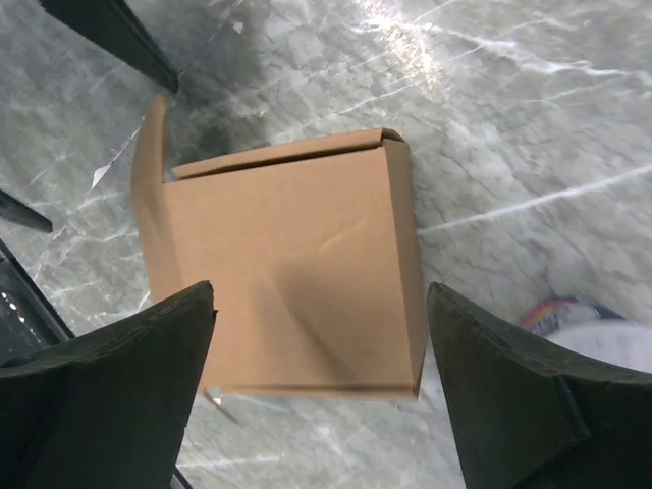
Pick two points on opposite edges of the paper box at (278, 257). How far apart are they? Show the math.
Actual span: about 11.4 cm
Opposite edges: (275, 393), (282, 144)
Span in pixels = sqrt((282 - 275)^2 + (393 - 144)^2) = 249 px
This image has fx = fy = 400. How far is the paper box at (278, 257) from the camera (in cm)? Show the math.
Distance = focal length * actual span / span in pixels = 400 * 11.4 / 249 = 18.3 cm
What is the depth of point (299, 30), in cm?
21.5
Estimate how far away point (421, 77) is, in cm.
20.3
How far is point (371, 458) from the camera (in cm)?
25.5
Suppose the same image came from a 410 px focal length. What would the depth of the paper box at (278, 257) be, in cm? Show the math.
Distance = focal length * actual span / span in pixels = 410 * 11.4 / 249 = 18.8 cm
